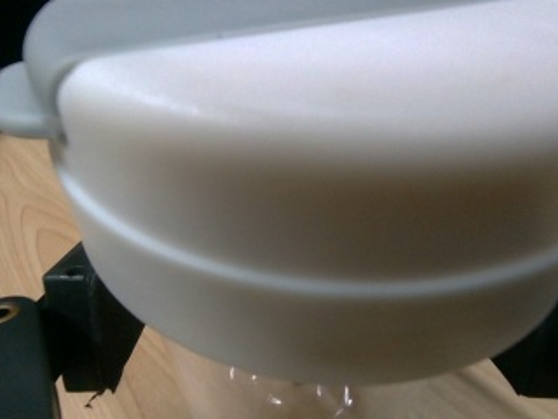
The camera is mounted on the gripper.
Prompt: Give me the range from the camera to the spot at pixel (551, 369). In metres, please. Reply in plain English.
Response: The range from the camera to the spot at pixel (551, 369) is 0.07m.

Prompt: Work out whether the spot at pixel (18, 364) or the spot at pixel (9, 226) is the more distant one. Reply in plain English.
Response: Between the spot at pixel (18, 364) and the spot at pixel (9, 226), the one lying at greater depth is the spot at pixel (9, 226).

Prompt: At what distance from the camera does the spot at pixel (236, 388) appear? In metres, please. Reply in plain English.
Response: The spot at pixel (236, 388) appears at a camera distance of 0.14m.

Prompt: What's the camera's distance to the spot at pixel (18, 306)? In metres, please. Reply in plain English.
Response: The depth at the spot at pixel (18, 306) is 0.06m.

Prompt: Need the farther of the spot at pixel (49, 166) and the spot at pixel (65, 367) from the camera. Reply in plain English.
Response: Checking the spot at pixel (49, 166) against the spot at pixel (65, 367), the farther from the camera turns out to be the spot at pixel (49, 166).

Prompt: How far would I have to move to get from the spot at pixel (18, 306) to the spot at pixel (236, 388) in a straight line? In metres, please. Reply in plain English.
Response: distance from the spot at pixel (18, 306) to the spot at pixel (236, 388) is roughly 0.10m

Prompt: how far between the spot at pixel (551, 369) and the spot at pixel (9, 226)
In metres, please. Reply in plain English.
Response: In the real scene, the spot at pixel (551, 369) and the spot at pixel (9, 226) are separated by 0.26m, point to point.

